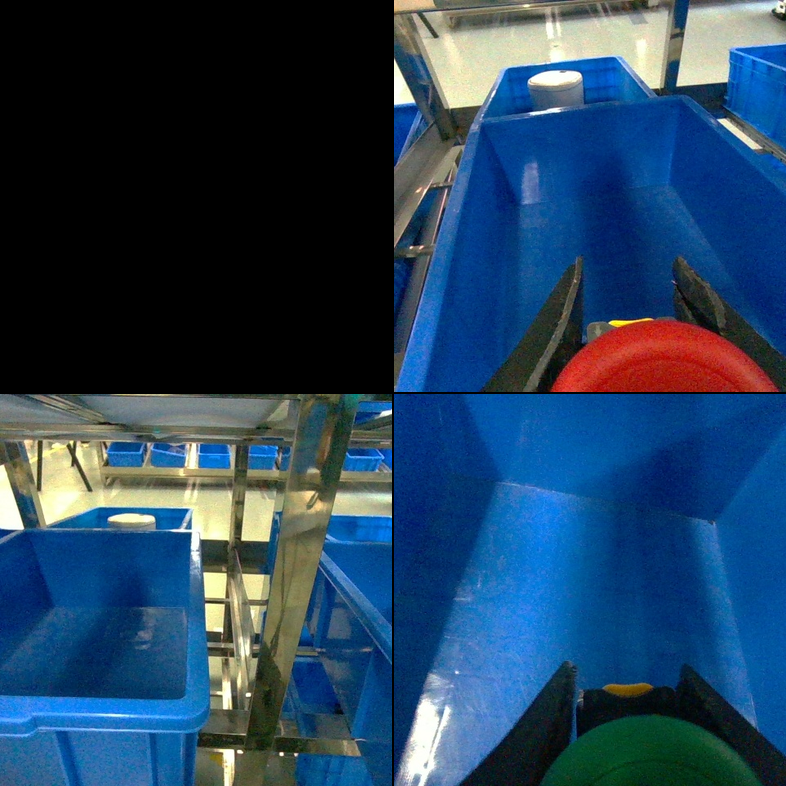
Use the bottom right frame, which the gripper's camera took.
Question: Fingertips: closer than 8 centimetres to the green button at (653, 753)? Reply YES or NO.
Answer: YES

